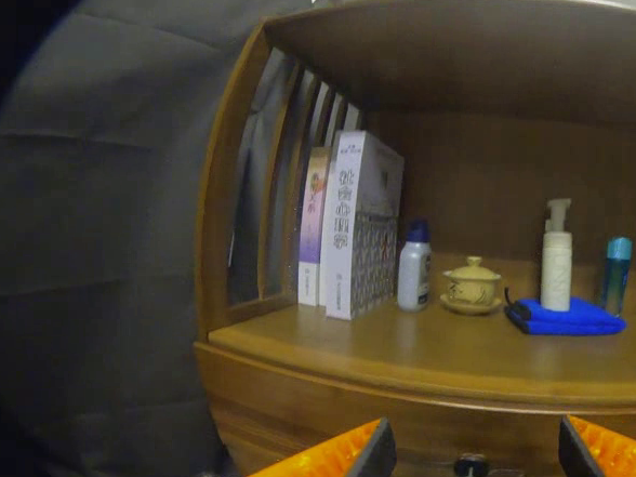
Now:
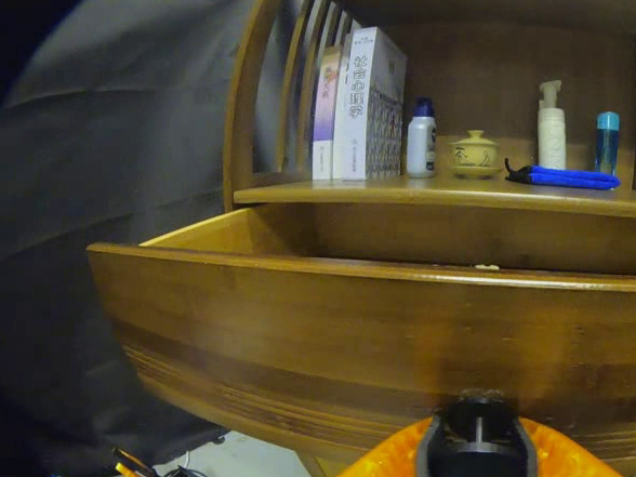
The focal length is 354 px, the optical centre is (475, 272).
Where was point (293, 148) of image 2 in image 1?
[276, 269]
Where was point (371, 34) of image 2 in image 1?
[359, 141]
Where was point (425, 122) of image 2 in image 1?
[419, 250]
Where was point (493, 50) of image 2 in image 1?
[499, 152]
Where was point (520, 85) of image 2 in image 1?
[526, 194]
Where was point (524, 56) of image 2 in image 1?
[531, 158]
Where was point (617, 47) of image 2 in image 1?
[634, 146]
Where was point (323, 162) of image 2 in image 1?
[309, 288]
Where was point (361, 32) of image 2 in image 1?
[348, 138]
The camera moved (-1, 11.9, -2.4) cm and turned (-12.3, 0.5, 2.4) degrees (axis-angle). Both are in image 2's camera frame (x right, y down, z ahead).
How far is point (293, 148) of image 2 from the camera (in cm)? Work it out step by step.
Match in image 1: (276, 269)
Lens distortion: too large to triangulate
Estimated depth ≈ 40.9 cm
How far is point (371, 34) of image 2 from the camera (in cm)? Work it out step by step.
Match in image 1: (359, 141)
Lens distortion: too large to triangulate
Estimated depth ≈ 34.7 cm
